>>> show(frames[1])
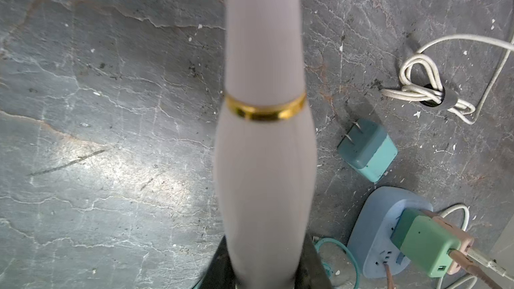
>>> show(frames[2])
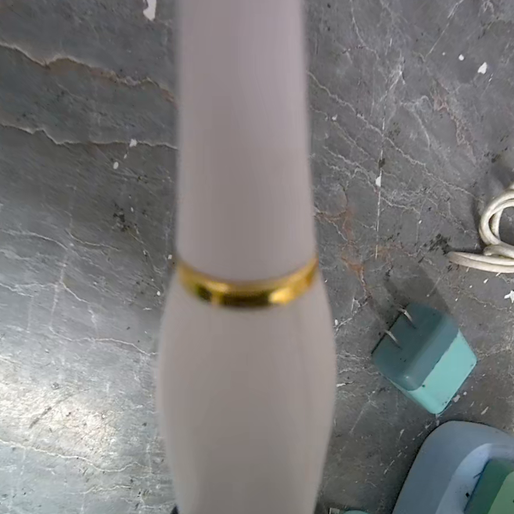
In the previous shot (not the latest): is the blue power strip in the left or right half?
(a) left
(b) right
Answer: b
